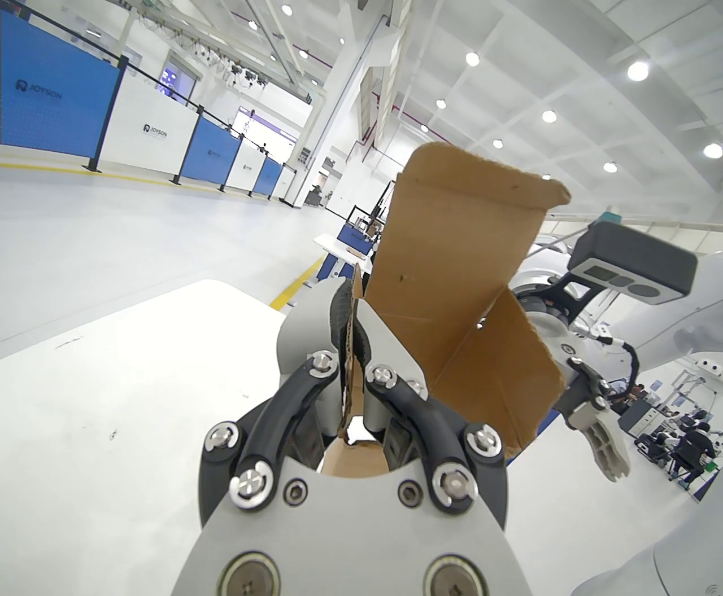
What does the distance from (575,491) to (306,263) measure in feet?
12.46

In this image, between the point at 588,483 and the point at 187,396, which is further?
the point at 588,483

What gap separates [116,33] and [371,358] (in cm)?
648.6

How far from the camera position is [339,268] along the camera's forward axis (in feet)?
7.89

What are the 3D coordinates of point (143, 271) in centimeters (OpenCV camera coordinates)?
(-135.3, -21.4, 169.9)

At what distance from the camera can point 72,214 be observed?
71.11 inches

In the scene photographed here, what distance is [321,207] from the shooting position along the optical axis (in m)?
6.85

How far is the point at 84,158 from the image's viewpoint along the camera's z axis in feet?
8.55

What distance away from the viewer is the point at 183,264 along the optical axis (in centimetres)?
205.7

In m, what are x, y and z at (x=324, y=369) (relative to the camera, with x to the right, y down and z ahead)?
(-0.009, 0.020, 0.085)

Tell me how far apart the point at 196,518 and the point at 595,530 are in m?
3.03

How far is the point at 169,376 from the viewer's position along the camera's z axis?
1.157 ft

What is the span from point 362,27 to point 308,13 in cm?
122.6

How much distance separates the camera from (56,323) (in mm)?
1065

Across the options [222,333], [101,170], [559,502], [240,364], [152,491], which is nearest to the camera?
[152,491]

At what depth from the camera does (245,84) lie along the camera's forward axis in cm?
566.9

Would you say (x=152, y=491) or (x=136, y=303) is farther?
(x=136, y=303)

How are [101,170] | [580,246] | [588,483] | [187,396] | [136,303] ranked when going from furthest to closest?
[101,170] > [588,483] > [136,303] > [187,396] > [580,246]

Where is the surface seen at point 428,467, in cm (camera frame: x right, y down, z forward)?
(1.8, 3.8, 6.2)

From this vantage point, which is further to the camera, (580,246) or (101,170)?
(101,170)

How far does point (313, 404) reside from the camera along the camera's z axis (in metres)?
0.08

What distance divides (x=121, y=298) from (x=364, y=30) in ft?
20.03

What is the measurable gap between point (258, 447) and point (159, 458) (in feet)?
0.95
